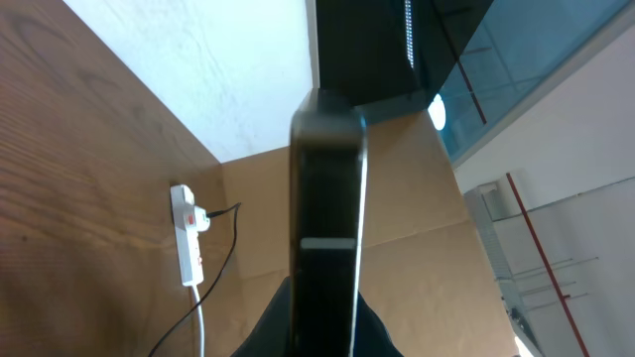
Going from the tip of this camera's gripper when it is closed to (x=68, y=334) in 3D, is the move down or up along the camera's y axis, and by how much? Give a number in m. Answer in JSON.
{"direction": "down", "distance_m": 0.130}

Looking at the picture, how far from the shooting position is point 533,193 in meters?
3.034

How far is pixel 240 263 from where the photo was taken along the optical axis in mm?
1078

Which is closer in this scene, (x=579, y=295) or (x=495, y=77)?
(x=495, y=77)

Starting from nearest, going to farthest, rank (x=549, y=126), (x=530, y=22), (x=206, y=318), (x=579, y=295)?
(x=206, y=318)
(x=549, y=126)
(x=530, y=22)
(x=579, y=295)

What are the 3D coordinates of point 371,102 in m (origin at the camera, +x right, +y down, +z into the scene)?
(0.168, -0.249, 1.054)

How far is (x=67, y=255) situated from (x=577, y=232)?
375.5 centimetres

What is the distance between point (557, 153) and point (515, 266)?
1476 mm

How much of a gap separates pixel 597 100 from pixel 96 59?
1960 mm

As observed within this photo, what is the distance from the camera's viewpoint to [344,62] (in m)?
0.827

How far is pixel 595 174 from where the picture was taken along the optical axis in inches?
96.03

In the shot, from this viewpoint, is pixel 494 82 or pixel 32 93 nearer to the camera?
pixel 32 93

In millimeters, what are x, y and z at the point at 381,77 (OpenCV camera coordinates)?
(178, -293, 933)

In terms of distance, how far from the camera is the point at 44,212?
340mm

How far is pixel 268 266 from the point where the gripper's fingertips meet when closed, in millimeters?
1028

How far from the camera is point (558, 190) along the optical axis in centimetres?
286.5

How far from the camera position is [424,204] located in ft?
3.493

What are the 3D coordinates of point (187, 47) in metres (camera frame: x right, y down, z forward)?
(-0.250, -0.247, 0.601)

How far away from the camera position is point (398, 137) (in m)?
1.127

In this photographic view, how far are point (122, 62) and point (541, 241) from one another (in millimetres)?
3627

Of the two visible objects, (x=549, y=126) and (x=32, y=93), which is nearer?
(x=32, y=93)

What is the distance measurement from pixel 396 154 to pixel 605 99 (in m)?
1.185

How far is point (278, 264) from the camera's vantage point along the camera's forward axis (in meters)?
1.076

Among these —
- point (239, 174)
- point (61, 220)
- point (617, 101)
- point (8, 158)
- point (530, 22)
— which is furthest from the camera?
point (530, 22)

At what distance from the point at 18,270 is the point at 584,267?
12.959 feet

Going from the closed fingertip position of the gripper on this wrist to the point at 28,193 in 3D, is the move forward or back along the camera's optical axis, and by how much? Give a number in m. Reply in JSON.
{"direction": "forward", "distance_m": 0.230}

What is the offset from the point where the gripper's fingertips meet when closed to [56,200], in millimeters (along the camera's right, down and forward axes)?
(-296, -9, 264)
